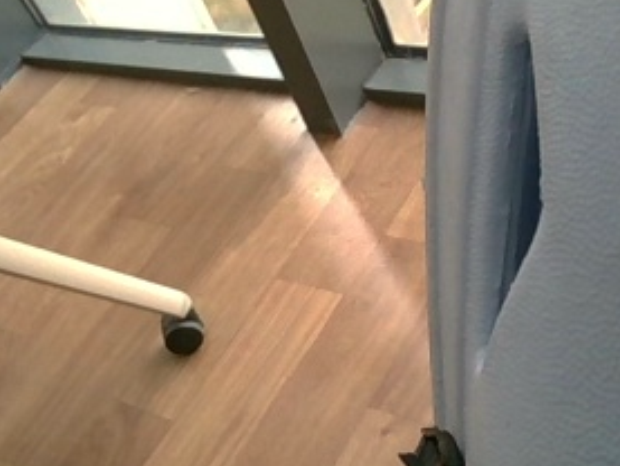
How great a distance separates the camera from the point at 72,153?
145.1 cm

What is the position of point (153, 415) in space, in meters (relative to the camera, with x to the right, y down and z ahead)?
(-0.167, 0.197, 0.976)

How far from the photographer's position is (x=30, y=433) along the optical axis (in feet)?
3.377

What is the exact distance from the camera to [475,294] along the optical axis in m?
0.087

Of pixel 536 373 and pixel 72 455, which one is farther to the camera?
pixel 72 455

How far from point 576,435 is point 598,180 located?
0.78 inches

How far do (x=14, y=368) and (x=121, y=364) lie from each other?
0.516ft

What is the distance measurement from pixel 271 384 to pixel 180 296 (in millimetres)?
157

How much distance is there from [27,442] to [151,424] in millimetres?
158

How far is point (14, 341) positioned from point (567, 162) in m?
1.161

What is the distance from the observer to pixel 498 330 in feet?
0.258

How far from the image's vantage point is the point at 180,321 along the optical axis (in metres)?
1.024

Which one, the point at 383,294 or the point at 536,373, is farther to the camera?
the point at 383,294

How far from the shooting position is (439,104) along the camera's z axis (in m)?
0.101

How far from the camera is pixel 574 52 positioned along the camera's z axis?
72 millimetres

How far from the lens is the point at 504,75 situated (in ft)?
0.277

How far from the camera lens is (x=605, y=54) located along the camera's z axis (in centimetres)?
7.0

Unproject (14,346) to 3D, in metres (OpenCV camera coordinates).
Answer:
(-0.367, 0.142, 1.148)

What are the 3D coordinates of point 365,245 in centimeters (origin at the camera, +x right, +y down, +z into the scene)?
(6.7, 1.5, 104.2)
